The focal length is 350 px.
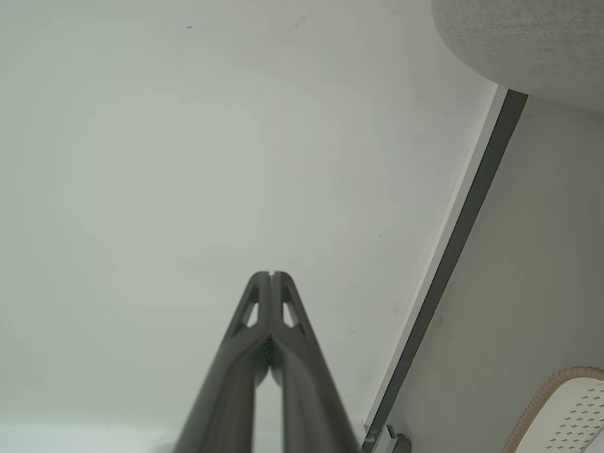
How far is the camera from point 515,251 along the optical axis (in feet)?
2.123

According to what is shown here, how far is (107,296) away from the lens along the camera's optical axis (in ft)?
2.369

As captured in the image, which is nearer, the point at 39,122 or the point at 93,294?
the point at 39,122

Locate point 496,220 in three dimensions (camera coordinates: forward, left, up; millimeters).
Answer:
(704, -380, 11)

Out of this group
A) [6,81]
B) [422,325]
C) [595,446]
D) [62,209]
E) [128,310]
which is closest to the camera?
[595,446]

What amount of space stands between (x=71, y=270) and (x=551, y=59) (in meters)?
0.813

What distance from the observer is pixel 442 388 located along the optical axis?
0.796 meters

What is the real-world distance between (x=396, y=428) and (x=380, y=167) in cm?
76.7

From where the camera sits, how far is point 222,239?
2.294ft

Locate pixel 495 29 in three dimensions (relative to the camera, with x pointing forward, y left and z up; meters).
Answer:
(0.279, -0.145, 0.148)

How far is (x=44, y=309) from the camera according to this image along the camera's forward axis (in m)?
0.712

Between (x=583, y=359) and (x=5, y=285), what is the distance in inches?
41.75

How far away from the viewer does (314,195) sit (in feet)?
2.244

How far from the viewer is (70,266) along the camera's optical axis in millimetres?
679

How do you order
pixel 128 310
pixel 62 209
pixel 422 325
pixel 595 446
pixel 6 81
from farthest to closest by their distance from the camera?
pixel 422 325
pixel 128 310
pixel 62 209
pixel 6 81
pixel 595 446

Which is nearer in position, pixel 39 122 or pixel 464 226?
pixel 39 122

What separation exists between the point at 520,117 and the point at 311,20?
41.5 centimetres

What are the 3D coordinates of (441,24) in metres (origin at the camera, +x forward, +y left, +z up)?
(0.356, -0.134, 0.194)

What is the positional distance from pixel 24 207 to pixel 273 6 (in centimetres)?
56.5

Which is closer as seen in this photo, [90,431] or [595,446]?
[595,446]

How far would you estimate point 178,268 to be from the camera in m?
0.717

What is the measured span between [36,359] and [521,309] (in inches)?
42.47

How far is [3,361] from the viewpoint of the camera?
0.760 meters
